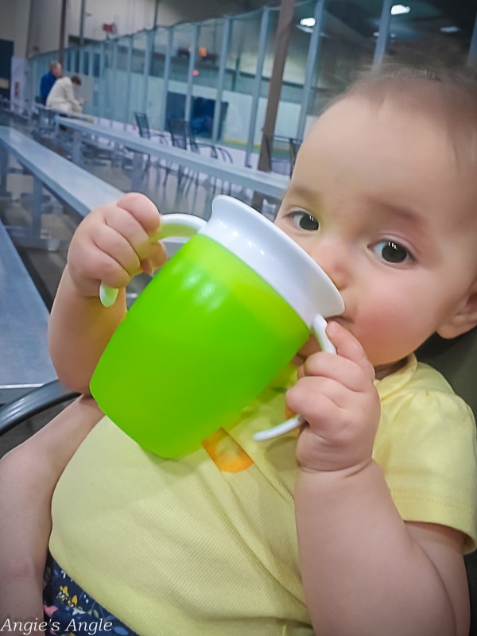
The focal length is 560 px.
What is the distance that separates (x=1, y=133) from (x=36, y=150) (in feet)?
5.36

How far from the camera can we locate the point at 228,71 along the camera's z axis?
19.5 feet

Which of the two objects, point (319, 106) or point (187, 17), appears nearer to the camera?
point (319, 106)

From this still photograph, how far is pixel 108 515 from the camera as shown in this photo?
703 mm

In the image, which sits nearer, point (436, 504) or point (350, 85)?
point (436, 504)

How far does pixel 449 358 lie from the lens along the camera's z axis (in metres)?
0.83

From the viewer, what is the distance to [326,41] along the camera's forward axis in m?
3.97

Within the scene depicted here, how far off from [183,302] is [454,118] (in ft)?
1.30

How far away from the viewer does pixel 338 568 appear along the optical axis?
0.56m

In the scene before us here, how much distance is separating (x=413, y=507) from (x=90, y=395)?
59 centimetres

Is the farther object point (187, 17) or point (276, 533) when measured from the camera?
point (187, 17)

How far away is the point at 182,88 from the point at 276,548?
7.36 m

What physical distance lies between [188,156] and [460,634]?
3313 millimetres

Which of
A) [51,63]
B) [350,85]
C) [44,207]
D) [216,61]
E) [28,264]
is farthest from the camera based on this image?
[51,63]

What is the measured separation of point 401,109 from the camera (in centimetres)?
65

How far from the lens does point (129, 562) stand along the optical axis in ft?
2.21

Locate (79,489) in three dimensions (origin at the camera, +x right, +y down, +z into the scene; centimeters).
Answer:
(-21, 23, 75)

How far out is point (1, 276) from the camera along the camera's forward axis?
2525 mm

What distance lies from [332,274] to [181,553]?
37 centimetres

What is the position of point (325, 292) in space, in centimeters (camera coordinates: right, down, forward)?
(8, -2, 53)

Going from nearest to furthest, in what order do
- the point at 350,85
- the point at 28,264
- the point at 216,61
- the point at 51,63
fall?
the point at 350,85
the point at 28,264
the point at 216,61
the point at 51,63

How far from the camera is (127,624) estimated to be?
26.2 inches

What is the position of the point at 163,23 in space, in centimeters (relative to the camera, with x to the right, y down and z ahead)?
(-82, -321, 612)
